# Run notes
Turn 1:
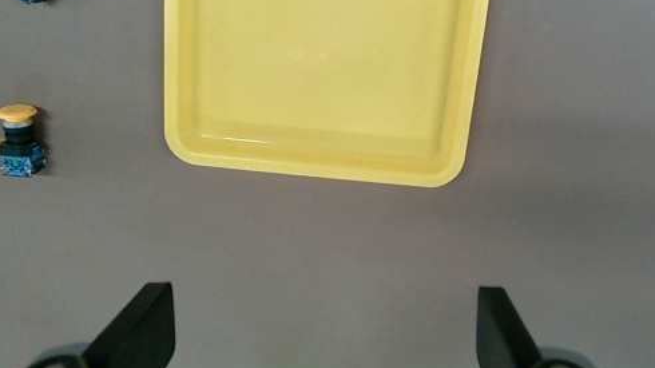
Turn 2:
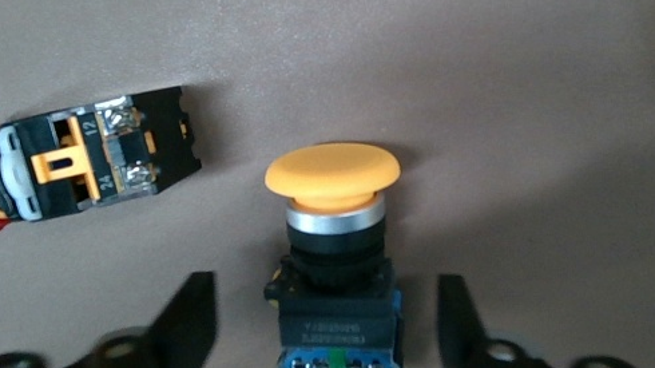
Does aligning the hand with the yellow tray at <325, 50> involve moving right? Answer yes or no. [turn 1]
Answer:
No.
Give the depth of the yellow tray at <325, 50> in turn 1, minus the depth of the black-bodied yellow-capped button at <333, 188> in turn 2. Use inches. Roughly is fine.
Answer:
17 inches.
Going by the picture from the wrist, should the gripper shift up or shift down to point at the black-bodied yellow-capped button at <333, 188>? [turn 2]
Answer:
Up.
